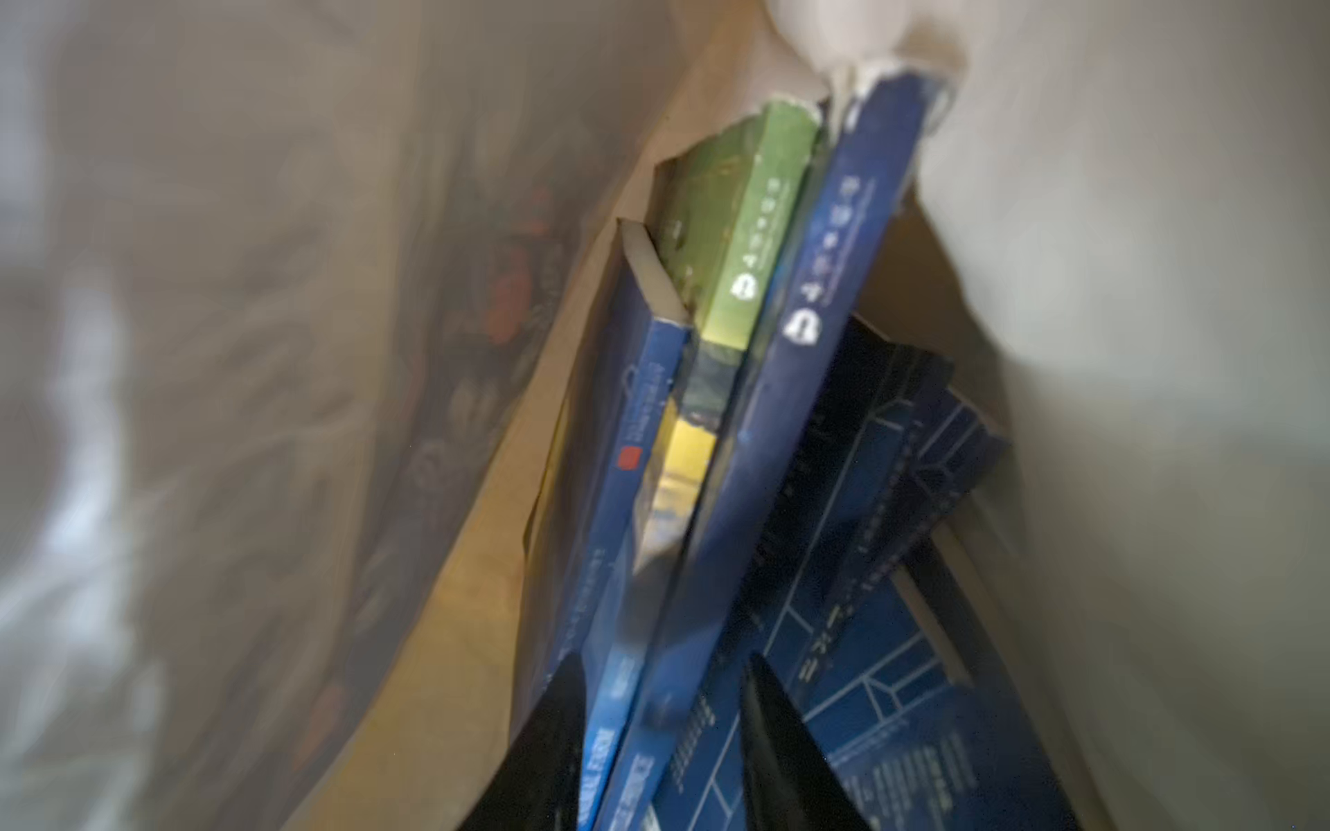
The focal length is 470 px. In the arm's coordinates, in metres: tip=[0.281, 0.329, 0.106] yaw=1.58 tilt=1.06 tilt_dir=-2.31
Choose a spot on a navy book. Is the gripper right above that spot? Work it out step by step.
Navy book: pixel (812, 345)
Going straight down, the gripper lands at: (664, 675)
Error right in the image ≈ 0.040 m
Error up in the image ≈ 0.055 m
Image right, in the arm's axes = (cos(yaw), sin(yaw)) = (cos(1.58), sin(1.58)) = (-0.009, 1.000)
Image up, in the arm's axes = (-sin(yaw), cos(yaw)) = (-1.000, -0.009)
Move = error right × image right + error up × image up = 0.040 × (-0.009, 1.000) + 0.055 × (-1.000, -0.009) = (-0.055, 0.040) m
New position = tip + move = (0.281, 0.329) + (-0.055, 0.040) = (0.226, 0.369) m
Distance to move = √((-0.055)² + 0.040²) = 0.068 m
Lined up (within 0.02 m)? 0.068 ≥ 0.02, so no
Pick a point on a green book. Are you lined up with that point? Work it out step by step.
Green book: pixel (749, 215)
Going straight down, the gripper lands at: (664, 675)
Error right in the image ≈ 0.038 m
Error up in the image ≈ 0.073 m
Image right, in the arm's axes = (cos(yaw), sin(yaw)) = (cos(1.58), sin(1.58)) = (-0.009, 1.000)
Image up, in the arm's axes = (-sin(yaw), cos(yaw)) = (-1.000, -0.009)
Move = error right × image right + error up × image up = 0.038 × (-0.009, 1.000) + 0.073 × (-1.000, -0.009) = (-0.073, 0.037) m
New position = tip + move = (0.281, 0.329) + (-0.073, 0.037) = (0.208, 0.366) m
Distance to move = √((-0.073)² + 0.037²) = 0.082 m
Lined up (within 0.02 m)? 0.082 ≥ 0.02, so no
